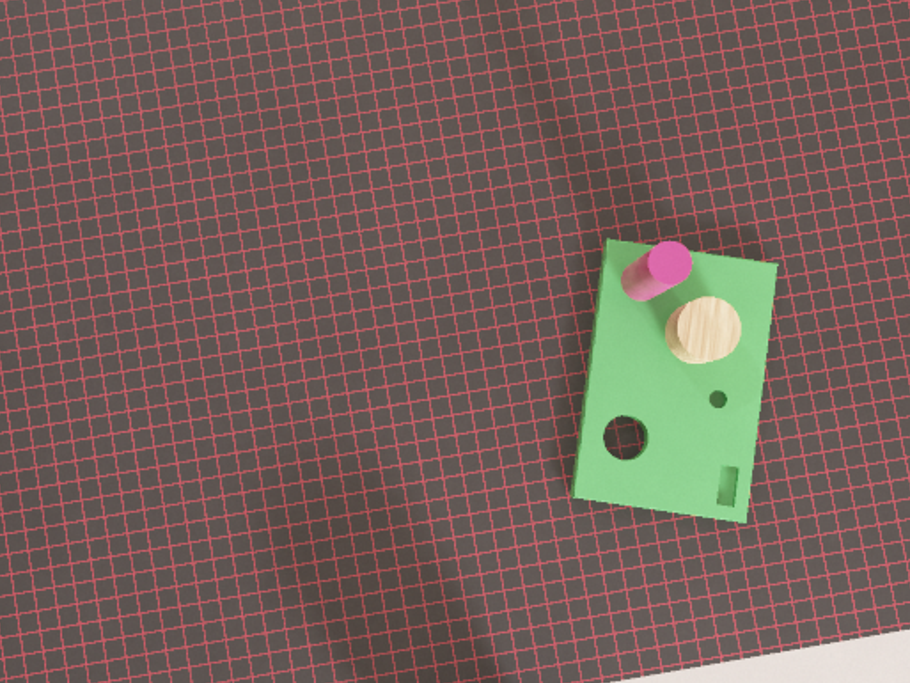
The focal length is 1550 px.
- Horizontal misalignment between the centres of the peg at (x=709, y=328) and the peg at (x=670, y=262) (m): 0.031
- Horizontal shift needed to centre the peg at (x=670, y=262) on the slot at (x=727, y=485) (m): 0.091
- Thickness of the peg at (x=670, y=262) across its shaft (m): 0.017
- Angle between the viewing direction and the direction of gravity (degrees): 5
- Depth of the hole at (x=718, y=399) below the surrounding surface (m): 0.006
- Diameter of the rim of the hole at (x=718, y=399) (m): 0.007
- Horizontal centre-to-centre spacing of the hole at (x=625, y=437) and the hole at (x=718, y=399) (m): 0.041
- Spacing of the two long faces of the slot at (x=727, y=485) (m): 0.007
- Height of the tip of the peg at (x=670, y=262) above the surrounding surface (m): 0.063
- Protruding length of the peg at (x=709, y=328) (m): 0.026
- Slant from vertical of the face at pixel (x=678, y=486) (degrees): 90
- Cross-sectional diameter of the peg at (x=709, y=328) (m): 0.025
